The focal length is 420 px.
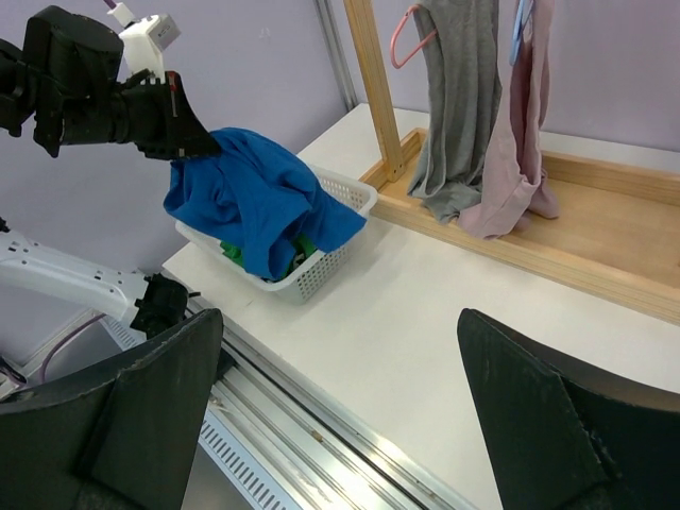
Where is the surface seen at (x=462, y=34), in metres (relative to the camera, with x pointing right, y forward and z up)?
(0.151, 0.527, 0.288)

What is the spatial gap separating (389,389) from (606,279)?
32.8 centimetres

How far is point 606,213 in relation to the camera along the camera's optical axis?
26.59 inches

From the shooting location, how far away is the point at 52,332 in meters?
0.84

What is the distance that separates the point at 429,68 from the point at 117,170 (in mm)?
647

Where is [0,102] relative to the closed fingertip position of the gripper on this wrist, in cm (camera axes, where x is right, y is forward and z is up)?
(-31.3, 22.7, 16.3)

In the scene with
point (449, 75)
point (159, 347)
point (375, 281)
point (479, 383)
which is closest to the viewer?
point (159, 347)

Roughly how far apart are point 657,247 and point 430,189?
34.2 centimetres

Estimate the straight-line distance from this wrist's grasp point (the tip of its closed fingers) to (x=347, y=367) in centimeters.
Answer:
49.1

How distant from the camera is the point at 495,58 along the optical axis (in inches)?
23.40

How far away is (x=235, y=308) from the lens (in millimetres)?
764

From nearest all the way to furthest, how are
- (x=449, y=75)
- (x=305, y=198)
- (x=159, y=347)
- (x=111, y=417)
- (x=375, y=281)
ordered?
(x=111, y=417)
(x=159, y=347)
(x=449, y=75)
(x=305, y=198)
(x=375, y=281)

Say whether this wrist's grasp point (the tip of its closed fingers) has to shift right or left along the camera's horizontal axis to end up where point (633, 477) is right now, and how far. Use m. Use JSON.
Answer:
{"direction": "right", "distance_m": 0.045}

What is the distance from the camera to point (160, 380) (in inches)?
3.88

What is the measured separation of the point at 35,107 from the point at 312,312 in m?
0.46

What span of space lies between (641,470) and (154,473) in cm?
9.6

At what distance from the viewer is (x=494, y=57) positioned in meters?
0.59

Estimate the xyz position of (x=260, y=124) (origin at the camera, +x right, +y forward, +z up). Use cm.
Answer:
(-20.7, 103.2, 33.5)

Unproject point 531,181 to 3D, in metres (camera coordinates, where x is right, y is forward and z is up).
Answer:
(0.210, 0.463, 0.088)

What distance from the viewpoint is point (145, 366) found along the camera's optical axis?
0.09m

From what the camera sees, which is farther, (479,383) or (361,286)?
(361,286)

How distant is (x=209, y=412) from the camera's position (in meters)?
0.63

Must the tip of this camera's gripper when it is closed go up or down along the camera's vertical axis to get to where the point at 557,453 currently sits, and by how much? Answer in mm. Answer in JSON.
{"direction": "down", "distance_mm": 19}

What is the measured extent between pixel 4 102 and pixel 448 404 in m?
0.58

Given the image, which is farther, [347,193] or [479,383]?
[347,193]

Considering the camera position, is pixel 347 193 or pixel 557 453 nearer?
pixel 557 453

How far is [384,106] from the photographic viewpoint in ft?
2.55
